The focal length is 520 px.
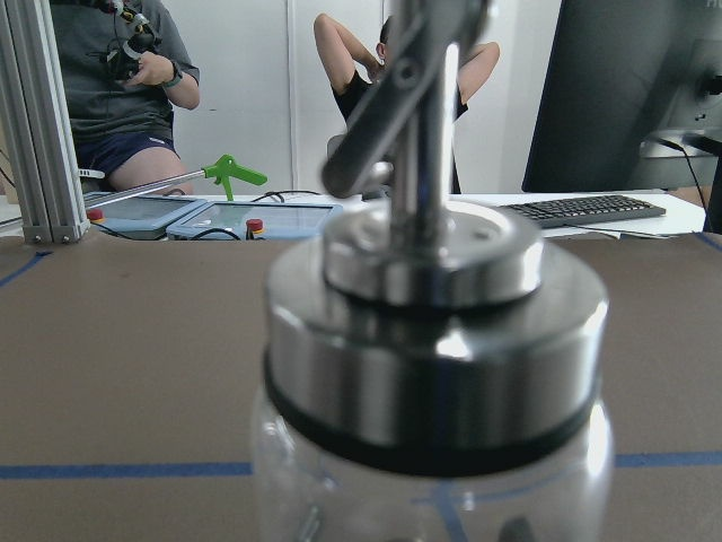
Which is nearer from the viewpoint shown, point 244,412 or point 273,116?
point 244,412

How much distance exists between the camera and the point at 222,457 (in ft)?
0.966

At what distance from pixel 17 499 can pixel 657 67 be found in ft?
2.752

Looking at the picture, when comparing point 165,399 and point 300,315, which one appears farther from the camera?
point 165,399

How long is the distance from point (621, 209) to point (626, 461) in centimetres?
98.3

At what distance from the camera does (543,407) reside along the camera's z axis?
0.253 meters

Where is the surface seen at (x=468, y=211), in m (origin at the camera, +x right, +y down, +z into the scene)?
(0.060, -0.033, 0.295)

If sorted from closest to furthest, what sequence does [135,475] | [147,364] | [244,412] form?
[135,475] → [244,412] → [147,364]

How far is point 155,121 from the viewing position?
5.302ft

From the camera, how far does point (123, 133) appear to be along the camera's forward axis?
1.534 metres

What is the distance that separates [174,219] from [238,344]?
669 mm

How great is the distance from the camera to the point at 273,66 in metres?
2.359

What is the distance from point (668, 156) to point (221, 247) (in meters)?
0.672

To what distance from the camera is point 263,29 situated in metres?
2.305

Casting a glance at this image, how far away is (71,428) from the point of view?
316mm

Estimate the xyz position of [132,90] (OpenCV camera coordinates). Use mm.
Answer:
(-694, -539, 1575)

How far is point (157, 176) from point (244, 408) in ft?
4.073

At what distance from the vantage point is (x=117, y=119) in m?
1.533

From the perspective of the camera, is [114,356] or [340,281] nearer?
[340,281]

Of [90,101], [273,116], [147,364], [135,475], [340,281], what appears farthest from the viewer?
[273,116]

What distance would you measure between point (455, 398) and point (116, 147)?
5.055 ft

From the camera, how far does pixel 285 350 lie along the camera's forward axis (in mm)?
239

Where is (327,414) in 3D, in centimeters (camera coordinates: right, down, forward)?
(-1.5, 6.4, 22.9)
